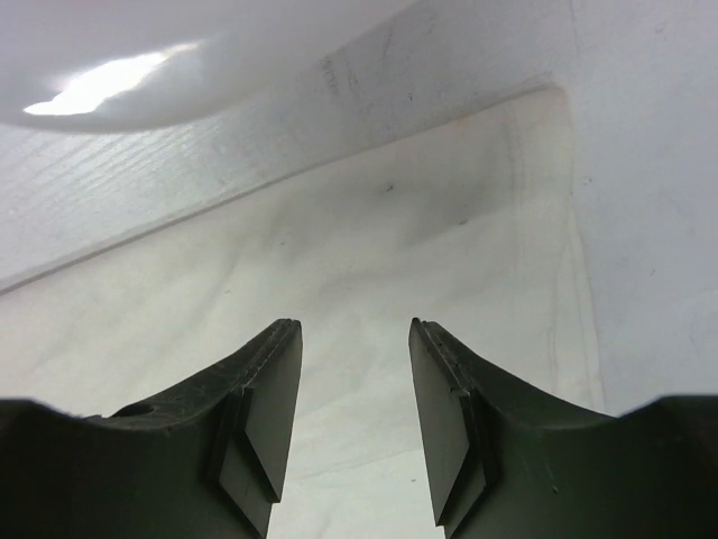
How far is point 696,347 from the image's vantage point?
22.9 centimetres

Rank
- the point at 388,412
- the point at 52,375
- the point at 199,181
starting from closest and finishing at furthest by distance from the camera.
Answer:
the point at 199,181 < the point at 52,375 < the point at 388,412

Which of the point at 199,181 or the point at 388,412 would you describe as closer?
the point at 199,181

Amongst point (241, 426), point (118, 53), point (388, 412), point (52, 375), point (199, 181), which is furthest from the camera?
point (388, 412)

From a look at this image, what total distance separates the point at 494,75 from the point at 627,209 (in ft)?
0.276

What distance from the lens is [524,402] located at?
7.6 centimetres

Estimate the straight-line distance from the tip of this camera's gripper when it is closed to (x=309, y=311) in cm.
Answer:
4.0

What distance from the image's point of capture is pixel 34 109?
135 millimetres

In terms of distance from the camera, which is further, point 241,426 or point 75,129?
point 75,129

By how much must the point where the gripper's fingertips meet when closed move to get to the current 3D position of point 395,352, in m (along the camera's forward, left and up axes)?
(0.054, -0.021, -0.020)

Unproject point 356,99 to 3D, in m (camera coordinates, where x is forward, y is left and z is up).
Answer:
(0.146, 0.000, 0.056)

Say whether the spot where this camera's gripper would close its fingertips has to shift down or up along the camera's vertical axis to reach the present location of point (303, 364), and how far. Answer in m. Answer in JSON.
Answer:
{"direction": "down", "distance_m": 0.025}

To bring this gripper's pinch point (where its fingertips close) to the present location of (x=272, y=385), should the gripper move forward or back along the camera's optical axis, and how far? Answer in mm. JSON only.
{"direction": "back", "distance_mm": 44}

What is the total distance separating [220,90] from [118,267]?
7.7cm

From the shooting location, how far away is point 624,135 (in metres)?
0.165

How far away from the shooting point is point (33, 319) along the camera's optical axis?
170mm

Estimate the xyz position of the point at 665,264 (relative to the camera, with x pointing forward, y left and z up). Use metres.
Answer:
(0.199, -0.141, 0.002)

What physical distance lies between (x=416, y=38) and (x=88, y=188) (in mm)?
120

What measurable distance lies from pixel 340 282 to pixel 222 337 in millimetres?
56

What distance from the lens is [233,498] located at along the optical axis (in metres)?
0.075

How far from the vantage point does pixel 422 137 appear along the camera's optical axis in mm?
155

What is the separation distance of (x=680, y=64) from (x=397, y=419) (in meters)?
0.190

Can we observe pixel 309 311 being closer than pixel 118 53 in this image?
No

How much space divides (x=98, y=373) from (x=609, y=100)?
230 mm

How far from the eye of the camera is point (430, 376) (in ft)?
0.380

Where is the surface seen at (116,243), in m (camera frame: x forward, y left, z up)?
(0.160, 0.088, 0.009)

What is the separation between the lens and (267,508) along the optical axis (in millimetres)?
102
